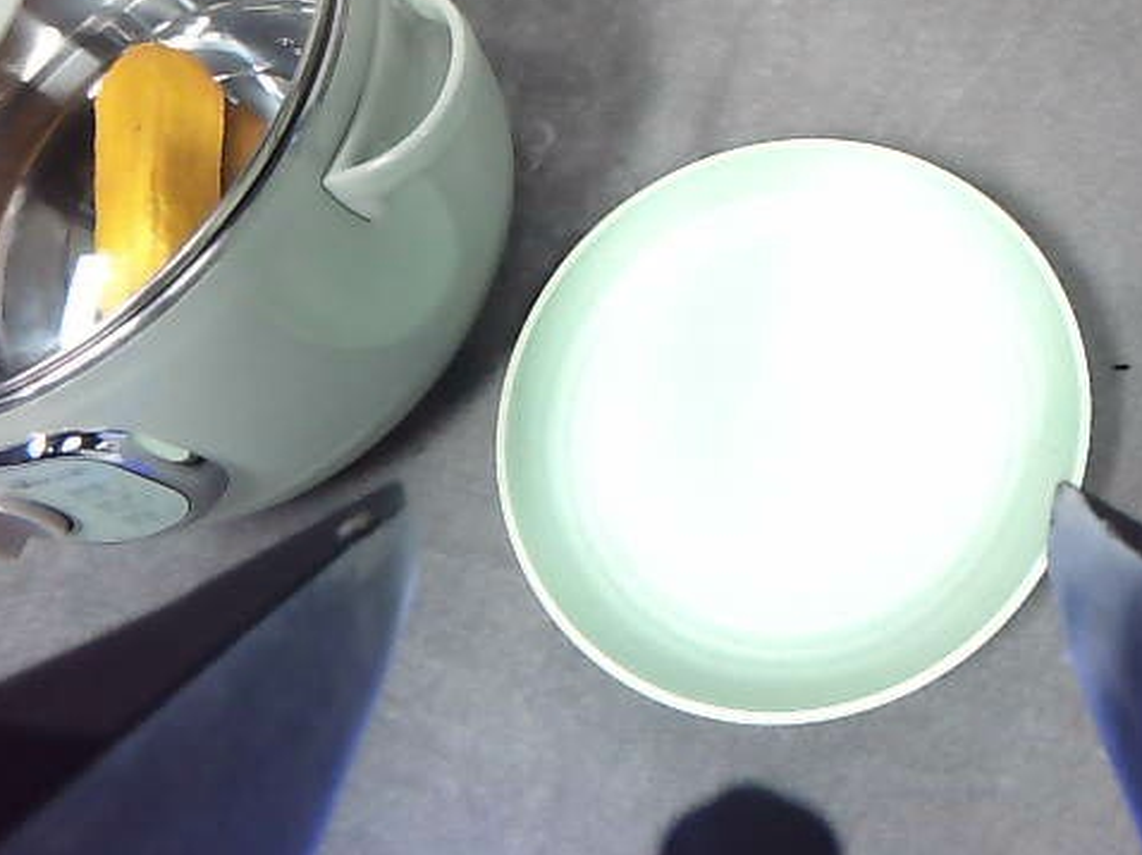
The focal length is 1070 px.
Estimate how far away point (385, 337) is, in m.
0.37
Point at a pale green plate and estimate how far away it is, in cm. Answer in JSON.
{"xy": [796, 400], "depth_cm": 38.0}
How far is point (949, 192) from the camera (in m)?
0.38
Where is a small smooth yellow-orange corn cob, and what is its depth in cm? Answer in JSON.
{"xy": [158, 108], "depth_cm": 40.6}
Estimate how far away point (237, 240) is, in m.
0.30
